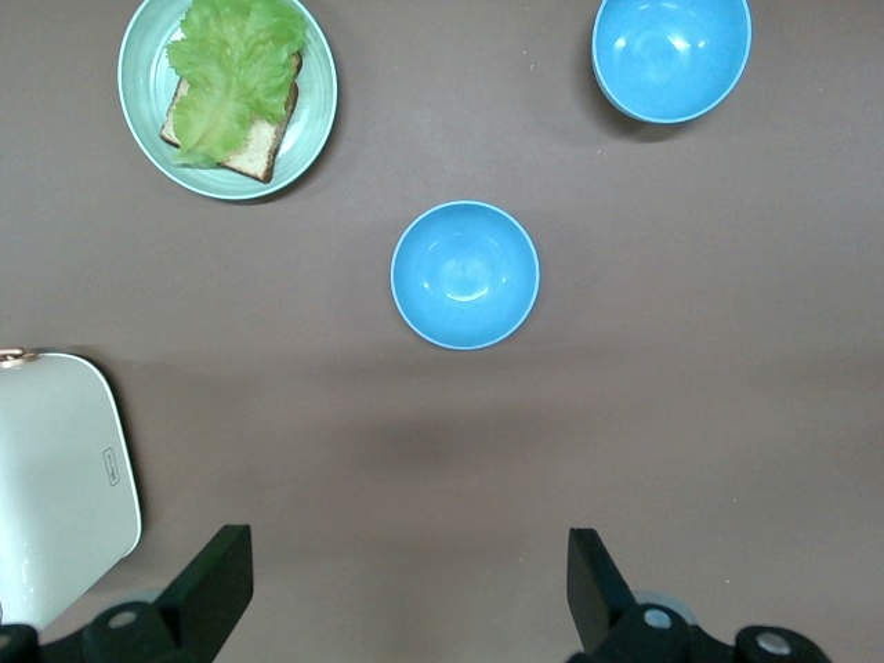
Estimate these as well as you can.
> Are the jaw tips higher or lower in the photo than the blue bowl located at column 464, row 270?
lower
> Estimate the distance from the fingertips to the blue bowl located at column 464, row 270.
roughly 38.3 centimetres
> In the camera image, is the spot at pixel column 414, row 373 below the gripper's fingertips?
no
